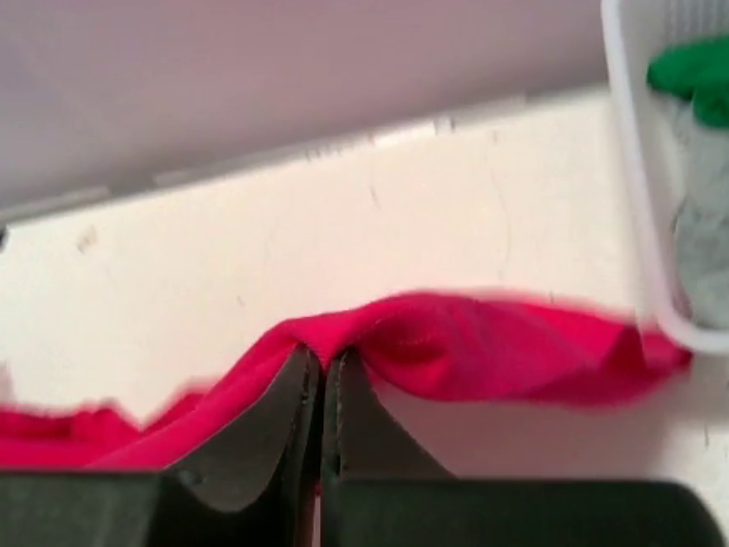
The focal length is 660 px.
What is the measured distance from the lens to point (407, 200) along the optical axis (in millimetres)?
649

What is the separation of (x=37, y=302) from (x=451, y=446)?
0.546 m

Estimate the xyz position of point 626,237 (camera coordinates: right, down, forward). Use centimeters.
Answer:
(21.7, -3.0, 54.4)

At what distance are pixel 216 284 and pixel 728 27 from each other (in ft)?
1.740

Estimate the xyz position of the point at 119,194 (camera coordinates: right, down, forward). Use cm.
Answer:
(-32.2, -10.4, 85.2)

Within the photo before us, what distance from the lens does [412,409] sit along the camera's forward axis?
0.541 metres

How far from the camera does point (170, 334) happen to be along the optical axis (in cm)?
67.9

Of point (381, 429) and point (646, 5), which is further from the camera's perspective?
point (646, 5)

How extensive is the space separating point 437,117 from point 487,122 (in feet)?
0.215

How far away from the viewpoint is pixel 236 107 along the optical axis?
0.718 metres

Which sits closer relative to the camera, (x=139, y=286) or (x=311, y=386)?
(x=311, y=386)

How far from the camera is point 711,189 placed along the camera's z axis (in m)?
0.514

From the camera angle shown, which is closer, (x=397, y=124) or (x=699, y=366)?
(x=699, y=366)

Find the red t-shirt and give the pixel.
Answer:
(489, 347)

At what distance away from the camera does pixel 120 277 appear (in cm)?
75.0

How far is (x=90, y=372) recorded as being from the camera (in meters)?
0.695

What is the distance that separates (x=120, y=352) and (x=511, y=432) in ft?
1.383

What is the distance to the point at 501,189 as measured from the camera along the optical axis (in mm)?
614
